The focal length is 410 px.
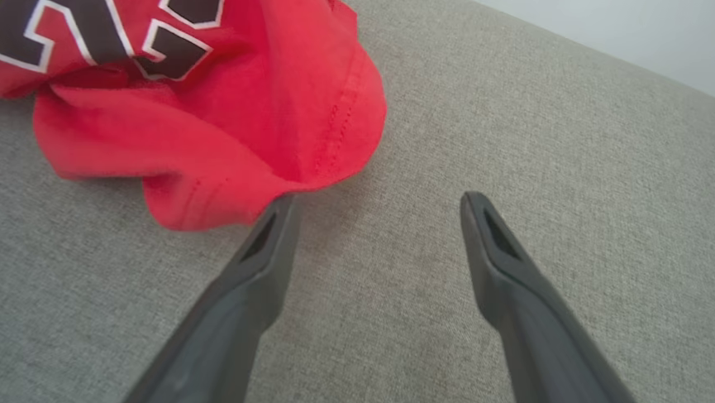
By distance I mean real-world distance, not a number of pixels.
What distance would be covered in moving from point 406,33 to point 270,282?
0.235 metres

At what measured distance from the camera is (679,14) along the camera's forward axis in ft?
1.322

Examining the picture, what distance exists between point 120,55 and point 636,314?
247 millimetres

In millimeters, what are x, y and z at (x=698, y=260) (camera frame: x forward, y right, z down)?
(199, 182, 32)

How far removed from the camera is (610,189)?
218 millimetres

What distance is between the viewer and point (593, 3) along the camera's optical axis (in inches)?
16.98

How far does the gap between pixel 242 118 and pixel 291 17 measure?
56 mm

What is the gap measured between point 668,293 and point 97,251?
253 millimetres

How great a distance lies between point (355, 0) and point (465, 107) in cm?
12.5

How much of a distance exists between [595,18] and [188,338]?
0.533 m

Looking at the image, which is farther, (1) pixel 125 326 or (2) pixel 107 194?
(2) pixel 107 194

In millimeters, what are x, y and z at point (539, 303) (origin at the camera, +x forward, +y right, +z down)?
(74, 34, 19)

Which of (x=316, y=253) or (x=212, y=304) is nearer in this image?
(x=212, y=304)

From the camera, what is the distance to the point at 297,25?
15.1 cm

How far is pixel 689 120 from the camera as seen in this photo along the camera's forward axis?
286mm

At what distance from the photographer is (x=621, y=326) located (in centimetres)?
17.0

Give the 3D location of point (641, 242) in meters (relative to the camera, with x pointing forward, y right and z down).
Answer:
(0.199, 0.148, 0.021)

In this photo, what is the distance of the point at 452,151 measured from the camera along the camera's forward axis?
0.213 meters

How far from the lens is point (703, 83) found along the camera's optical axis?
0.434 m

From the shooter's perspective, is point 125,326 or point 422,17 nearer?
point 125,326

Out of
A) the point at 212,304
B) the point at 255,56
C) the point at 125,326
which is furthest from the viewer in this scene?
the point at 255,56

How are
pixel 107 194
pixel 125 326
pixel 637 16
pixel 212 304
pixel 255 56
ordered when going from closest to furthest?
pixel 212 304
pixel 125 326
pixel 107 194
pixel 255 56
pixel 637 16

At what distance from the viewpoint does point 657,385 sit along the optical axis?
0.517 feet
